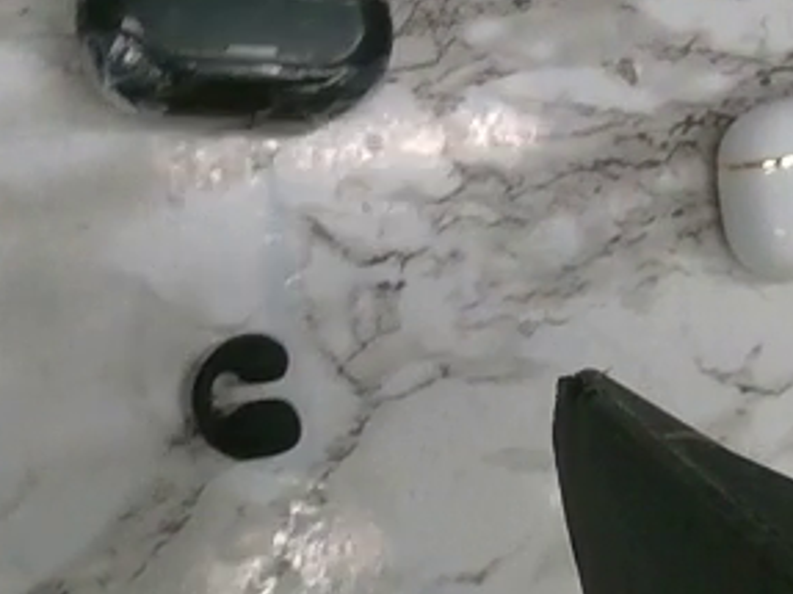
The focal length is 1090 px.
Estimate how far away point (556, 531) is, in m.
0.262
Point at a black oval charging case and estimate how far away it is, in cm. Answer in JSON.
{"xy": [203, 23], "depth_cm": 21.4}
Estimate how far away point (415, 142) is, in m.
0.254
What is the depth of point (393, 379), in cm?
25.1
